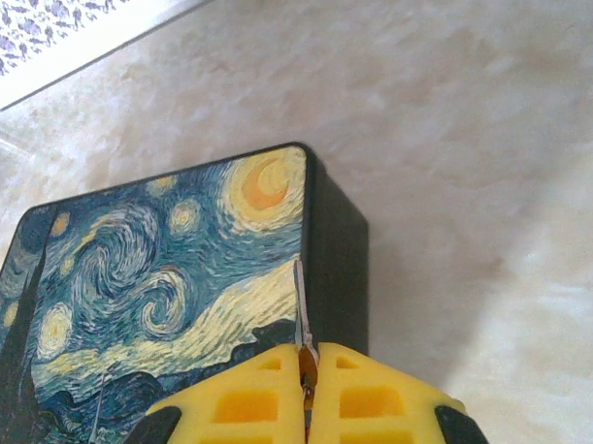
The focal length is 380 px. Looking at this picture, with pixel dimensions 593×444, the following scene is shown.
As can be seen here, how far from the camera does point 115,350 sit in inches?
7.27

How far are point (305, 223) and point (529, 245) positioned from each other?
0.397ft

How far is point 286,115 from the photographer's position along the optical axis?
31.1 centimetres

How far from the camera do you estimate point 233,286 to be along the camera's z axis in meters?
0.164

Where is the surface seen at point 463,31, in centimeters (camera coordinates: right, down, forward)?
(11.5, -13.1, 25.9)

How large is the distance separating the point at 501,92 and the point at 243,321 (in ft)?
0.668

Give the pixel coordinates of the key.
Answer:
(300, 310)

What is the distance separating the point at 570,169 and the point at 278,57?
248 mm

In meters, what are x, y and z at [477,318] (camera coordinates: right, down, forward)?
(0.092, 0.049, 0.192)

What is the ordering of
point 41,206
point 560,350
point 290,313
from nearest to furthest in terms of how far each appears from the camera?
point 290,313, point 560,350, point 41,206

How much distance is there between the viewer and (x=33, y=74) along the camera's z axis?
1.892 ft

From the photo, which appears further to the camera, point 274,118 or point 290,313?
point 274,118

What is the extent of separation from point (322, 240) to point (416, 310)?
81mm

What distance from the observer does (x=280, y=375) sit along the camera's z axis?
0.075m

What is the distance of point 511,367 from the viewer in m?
0.178

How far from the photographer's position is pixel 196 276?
17.7cm

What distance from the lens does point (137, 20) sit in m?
0.486

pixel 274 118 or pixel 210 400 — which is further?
pixel 274 118
